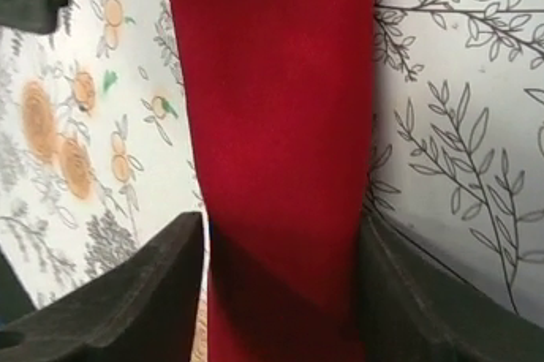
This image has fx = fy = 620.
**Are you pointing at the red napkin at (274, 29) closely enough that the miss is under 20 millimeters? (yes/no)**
no

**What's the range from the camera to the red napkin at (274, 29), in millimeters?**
140

